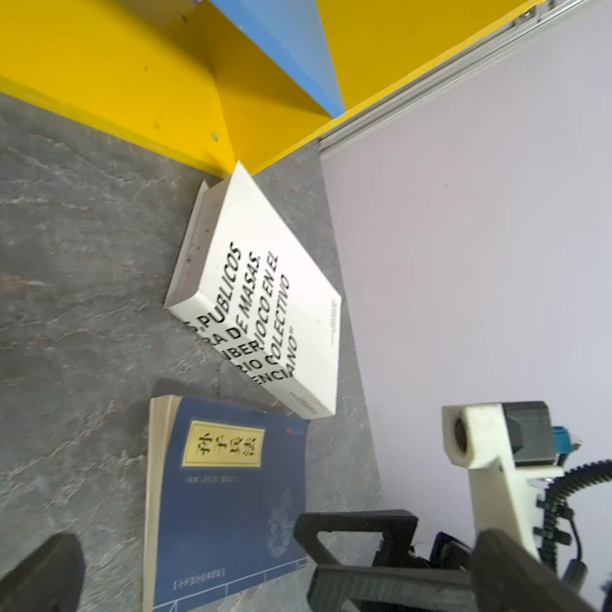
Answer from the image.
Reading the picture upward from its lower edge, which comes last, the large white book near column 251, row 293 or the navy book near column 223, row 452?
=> the large white book
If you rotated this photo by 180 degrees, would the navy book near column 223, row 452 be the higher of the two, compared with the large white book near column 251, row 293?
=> yes
